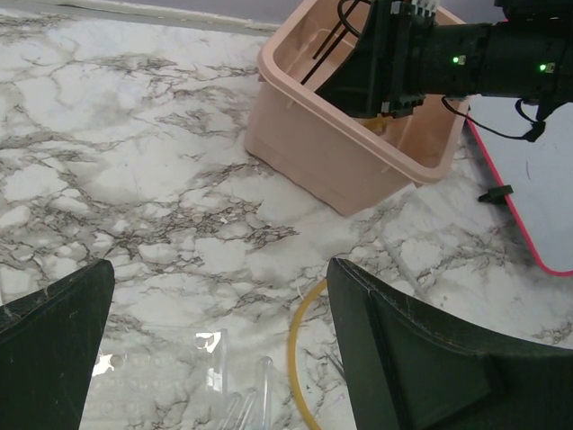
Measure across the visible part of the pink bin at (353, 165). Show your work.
Actual size ≈ 19.1 cm
Edges: (265, 46), (406, 184)
Size in the image = √((406 − 265)² + (184 − 46)²) = 197 px
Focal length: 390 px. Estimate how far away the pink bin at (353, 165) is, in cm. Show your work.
Depth = focal length × actual size / size in the image = 390 × 19.1 / 197 = 37.8 cm
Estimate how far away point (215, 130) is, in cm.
49.2
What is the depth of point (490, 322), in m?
0.493
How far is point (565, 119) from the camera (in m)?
0.553
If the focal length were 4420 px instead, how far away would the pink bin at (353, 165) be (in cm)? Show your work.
Depth = focal length × actual size / size in the image = 4420 × 19.1 / 197 = 428.5 cm
